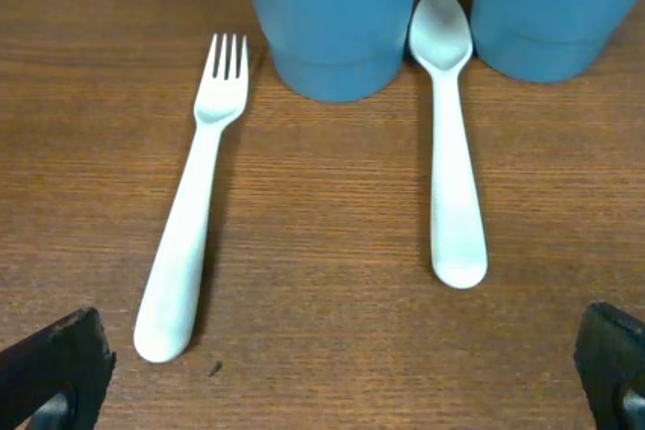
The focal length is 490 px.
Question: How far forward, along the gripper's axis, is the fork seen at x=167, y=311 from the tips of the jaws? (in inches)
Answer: 2.8

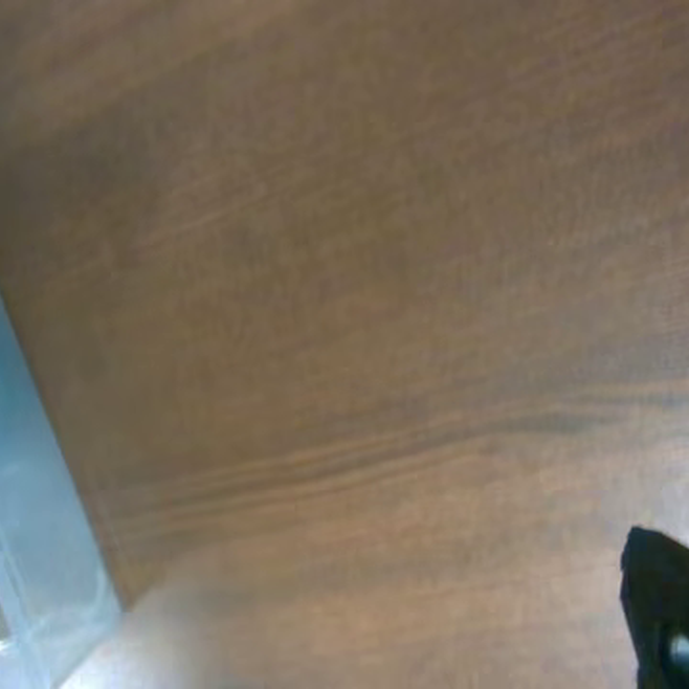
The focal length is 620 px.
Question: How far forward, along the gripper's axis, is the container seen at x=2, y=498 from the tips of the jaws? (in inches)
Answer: 8.0

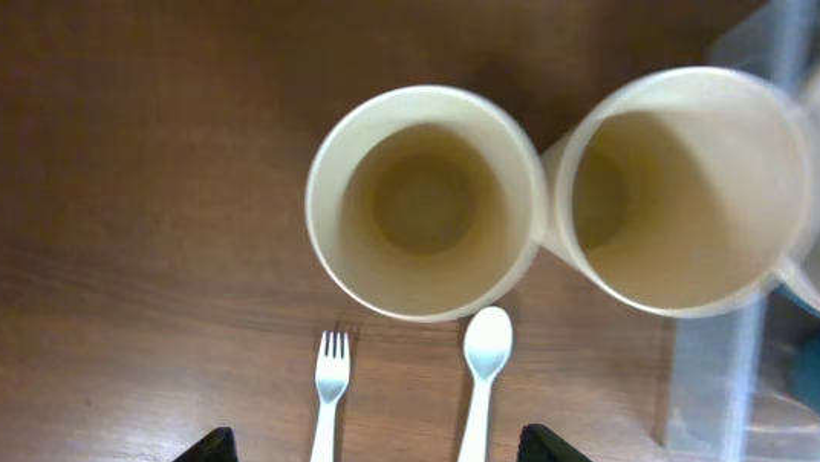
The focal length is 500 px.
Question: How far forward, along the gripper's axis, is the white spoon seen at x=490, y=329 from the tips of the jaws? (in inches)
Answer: 9.2

